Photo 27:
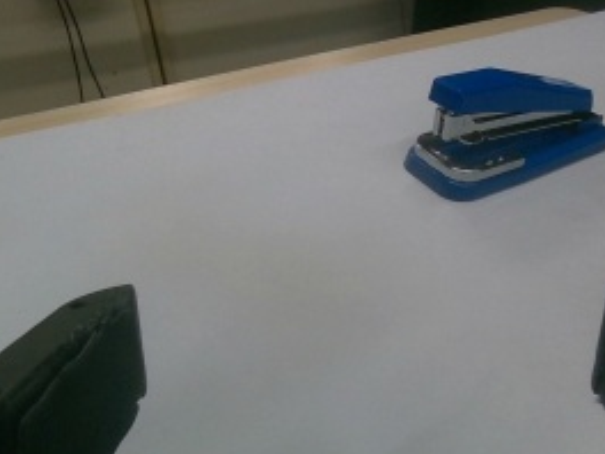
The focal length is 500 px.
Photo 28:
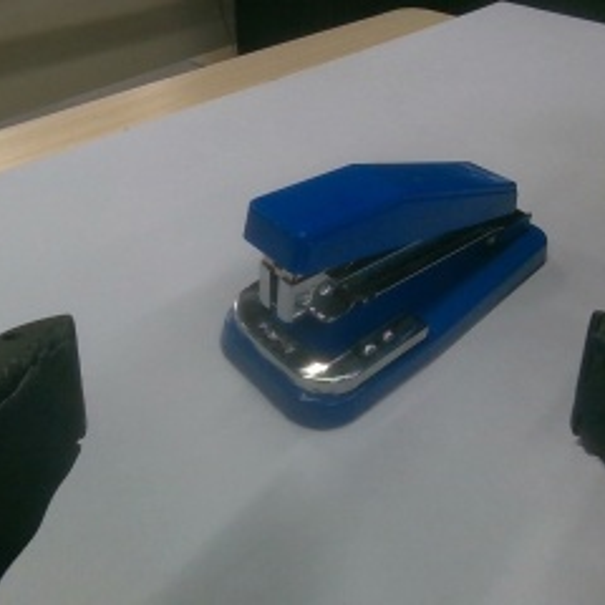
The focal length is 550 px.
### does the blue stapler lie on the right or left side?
right

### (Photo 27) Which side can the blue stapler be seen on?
right

